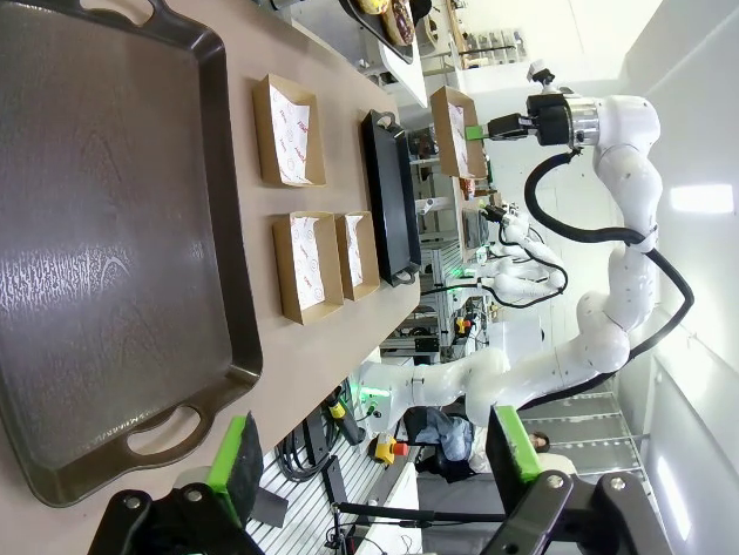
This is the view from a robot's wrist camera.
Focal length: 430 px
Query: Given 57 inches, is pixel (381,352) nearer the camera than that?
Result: No.
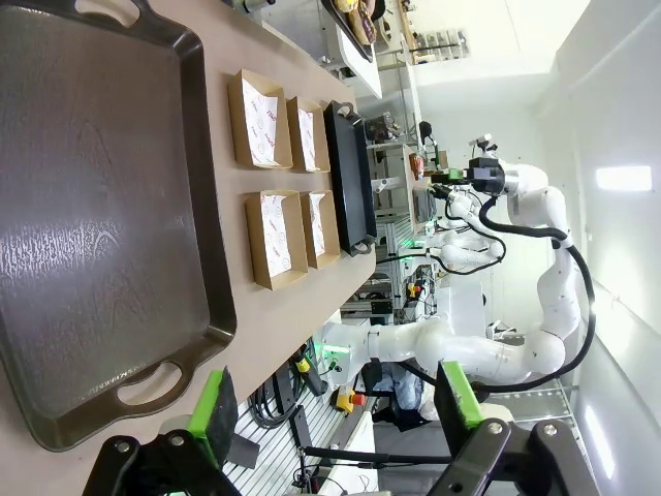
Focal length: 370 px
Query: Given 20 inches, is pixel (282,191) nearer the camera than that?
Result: No.
